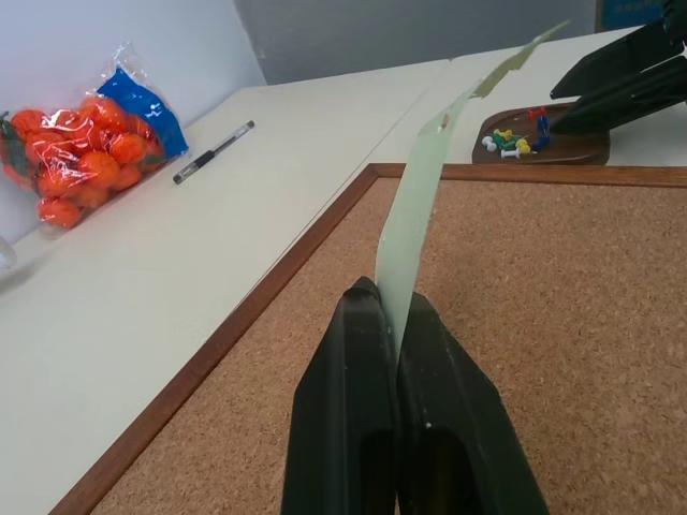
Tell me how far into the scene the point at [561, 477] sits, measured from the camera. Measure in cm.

13.5

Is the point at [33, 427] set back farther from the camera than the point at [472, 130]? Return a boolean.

false

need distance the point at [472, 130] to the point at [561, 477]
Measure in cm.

30.1

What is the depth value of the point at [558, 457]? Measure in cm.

14.0

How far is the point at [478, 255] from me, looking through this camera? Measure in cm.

22.6

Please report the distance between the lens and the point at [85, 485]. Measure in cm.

18.6

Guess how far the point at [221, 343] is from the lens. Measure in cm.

23.2

